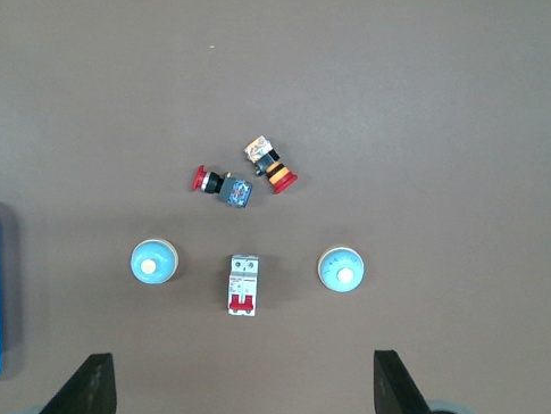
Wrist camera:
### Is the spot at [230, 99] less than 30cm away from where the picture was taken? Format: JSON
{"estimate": false}

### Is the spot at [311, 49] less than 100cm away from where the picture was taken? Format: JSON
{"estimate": true}

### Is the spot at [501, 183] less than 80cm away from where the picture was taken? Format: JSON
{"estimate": true}

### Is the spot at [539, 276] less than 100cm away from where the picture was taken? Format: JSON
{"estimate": true}

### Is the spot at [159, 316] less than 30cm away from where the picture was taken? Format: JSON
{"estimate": false}

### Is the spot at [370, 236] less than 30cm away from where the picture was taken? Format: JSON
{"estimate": false}

